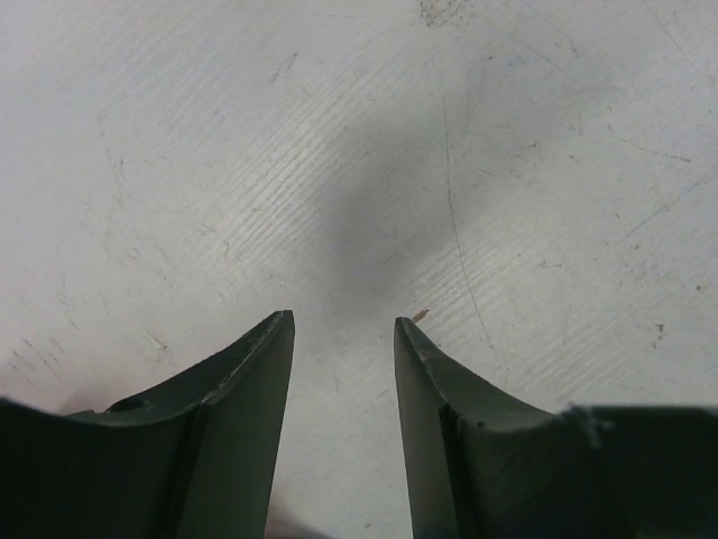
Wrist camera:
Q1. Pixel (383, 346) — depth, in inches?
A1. Approximately 8.3 inches.

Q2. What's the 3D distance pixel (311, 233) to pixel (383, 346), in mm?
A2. Approximately 64 millimetres.

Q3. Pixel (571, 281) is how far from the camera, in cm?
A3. Approximately 19.8 centimetres.

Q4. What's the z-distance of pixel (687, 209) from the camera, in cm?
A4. Approximately 18.7 centimetres.

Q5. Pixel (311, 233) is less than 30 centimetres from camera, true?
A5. Yes.

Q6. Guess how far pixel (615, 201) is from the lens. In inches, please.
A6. Approximately 7.4 inches.

